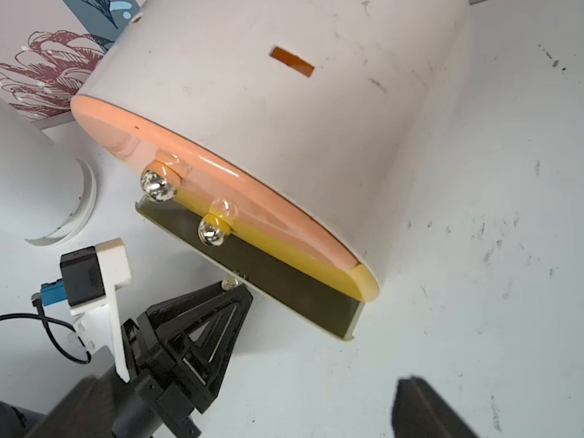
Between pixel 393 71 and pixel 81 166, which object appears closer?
pixel 393 71

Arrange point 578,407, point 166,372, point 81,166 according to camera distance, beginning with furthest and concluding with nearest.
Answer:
1. point 81,166
2. point 578,407
3. point 166,372

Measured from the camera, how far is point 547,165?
38.7 centimetres

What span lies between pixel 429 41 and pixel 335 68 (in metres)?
0.062

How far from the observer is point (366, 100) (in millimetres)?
200

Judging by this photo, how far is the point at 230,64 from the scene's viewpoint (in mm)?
190

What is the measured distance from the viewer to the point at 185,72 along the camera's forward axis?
190 mm

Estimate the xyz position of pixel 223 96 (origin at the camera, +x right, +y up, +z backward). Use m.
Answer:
(-0.032, 0.054, -0.186)

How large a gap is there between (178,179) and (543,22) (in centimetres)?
41.2

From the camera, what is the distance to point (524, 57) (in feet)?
1.384

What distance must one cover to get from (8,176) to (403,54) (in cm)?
38.9

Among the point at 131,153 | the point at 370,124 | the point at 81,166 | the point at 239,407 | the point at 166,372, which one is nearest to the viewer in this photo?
the point at 370,124

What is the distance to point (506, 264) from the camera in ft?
1.221

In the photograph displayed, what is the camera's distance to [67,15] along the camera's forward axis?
0.480m

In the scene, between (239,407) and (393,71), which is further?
(239,407)

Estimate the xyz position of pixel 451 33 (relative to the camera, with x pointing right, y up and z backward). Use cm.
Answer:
(9.0, 9.9, -23.5)

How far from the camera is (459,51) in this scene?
0.244 meters

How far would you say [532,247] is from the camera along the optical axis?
37.1cm

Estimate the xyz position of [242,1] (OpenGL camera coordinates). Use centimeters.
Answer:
(-2.6, 10.4, -20.0)

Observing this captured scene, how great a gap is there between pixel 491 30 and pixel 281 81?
1.152ft

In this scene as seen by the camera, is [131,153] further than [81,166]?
No

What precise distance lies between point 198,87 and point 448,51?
14.4 centimetres

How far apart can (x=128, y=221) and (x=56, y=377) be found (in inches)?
6.81
